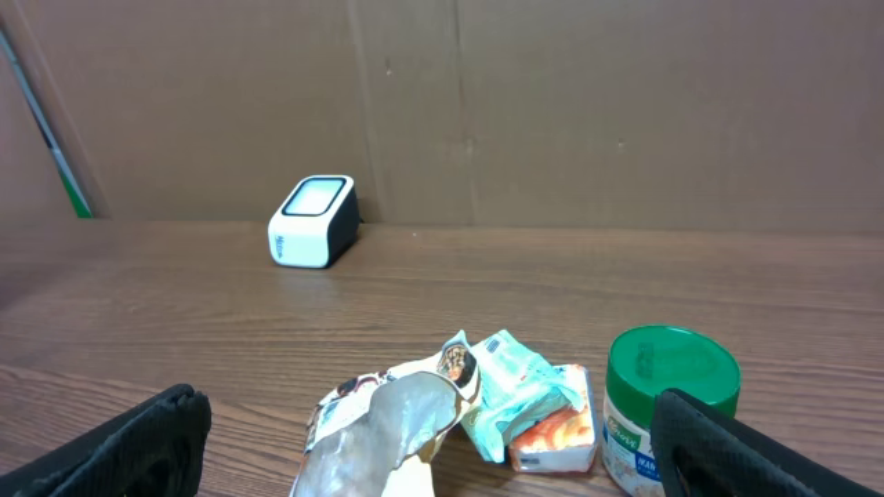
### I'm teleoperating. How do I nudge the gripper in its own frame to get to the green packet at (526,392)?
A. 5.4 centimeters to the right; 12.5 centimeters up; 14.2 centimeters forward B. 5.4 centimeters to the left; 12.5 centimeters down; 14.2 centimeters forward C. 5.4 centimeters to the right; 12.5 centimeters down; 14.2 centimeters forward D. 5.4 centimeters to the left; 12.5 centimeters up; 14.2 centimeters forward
C. 5.4 centimeters to the right; 12.5 centimeters down; 14.2 centimeters forward

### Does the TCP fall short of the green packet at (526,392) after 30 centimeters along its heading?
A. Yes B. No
B. No

